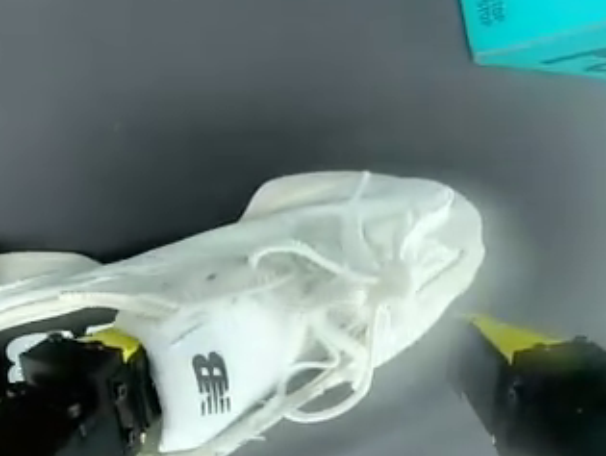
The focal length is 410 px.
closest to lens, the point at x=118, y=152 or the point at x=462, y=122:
The point at x=118, y=152.
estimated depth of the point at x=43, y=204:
175 mm.
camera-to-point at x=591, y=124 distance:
320 mm.
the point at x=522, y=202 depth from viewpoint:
288 mm.
